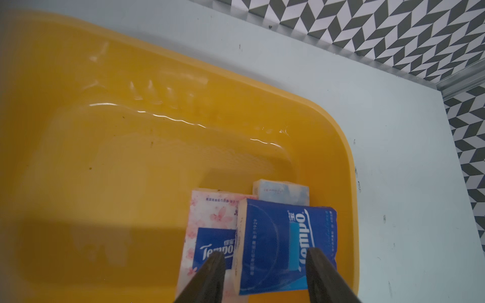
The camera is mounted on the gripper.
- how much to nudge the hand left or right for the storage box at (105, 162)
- left: 4.9 inches
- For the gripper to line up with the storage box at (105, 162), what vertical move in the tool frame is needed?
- up: 0.8 inches
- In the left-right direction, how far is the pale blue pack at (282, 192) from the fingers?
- right: 1.0 inches
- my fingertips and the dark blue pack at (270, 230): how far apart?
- 1.1 inches
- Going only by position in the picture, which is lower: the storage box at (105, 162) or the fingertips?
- the fingertips
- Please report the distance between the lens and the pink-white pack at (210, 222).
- 4.9 inches
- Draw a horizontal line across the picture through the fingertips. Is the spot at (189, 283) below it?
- yes
